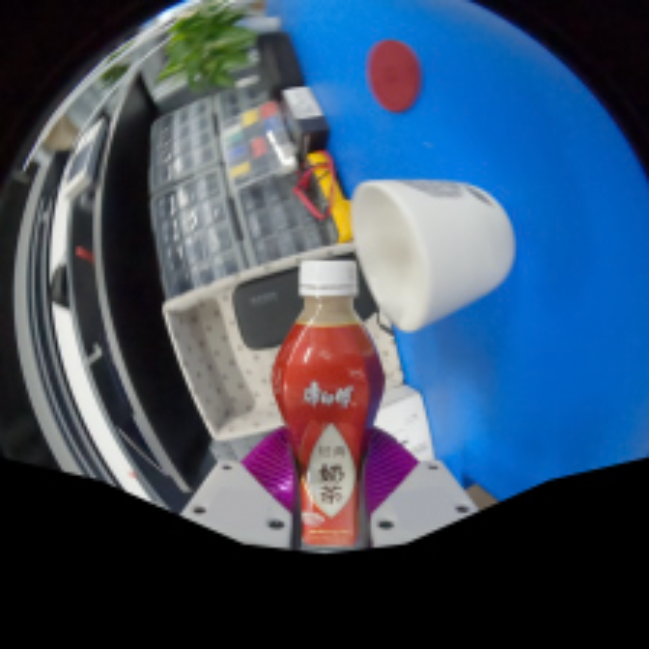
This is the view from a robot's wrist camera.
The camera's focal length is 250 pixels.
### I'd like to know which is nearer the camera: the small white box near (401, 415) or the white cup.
the white cup

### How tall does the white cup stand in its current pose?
around 86mm

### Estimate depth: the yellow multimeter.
around 365mm

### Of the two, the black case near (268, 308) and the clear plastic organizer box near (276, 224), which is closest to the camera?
the black case

